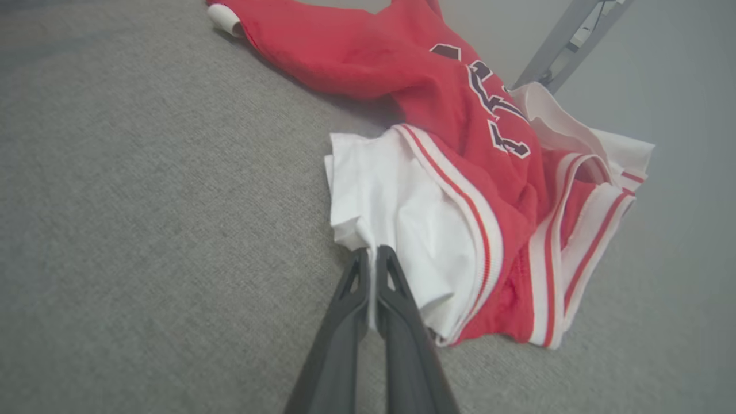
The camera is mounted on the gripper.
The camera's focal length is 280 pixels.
**Question:** depth of the spot at pixel [226, 16]
(A) 20 cm
(B) 10 cm
**Answer:** A

**Question:** Tell me the distance from the camera to the spot at pixel [179, 81].
(A) 17 cm
(B) 25 cm
**Answer:** A

**Question:** What's the range from the camera to the spot at pixel [173, 119]?
(A) 24 cm
(B) 16 cm
**Answer:** B

**Question:** Distance of the spot at pixel [356, 105] from the lens?
(A) 46 cm
(B) 31 cm
(C) 21 cm
(D) 68 cm
**Answer:** C

**Question:** In this picture, how far from the camera is the spot at pixel [195, 45]?
(A) 10 cm
(B) 20 cm
**Answer:** B

**Question:** Of the spot at pixel [540, 75] and the spot at pixel [611, 372], which lies nearer to the camera?
(A) the spot at pixel [540, 75]
(B) the spot at pixel [611, 372]
**Answer:** B

**Question:** Calculate the distance from the spot at pixel [195, 45] to the spot at pixel [356, 105].
(A) 6 cm
(B) 12 cm
**Answer:** B

